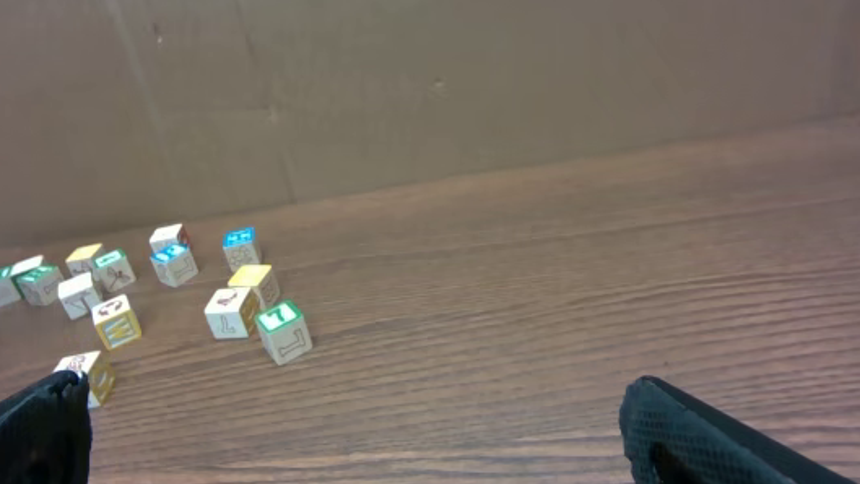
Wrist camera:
Prompt: In the camera's view, which way, right or left, should the pale wooden cube at 233,306 be pushed to move it toward the gripper?
Response: right

Prompt: If the pale wooden cube at 233,306 is the target, which direction of camera turn would correct the aim, left or right?
Response: left

Prompt: From the camera's point of view, which way should the gripper move to get away from the teal-sided cube at 280,322, left or right?
Response: right

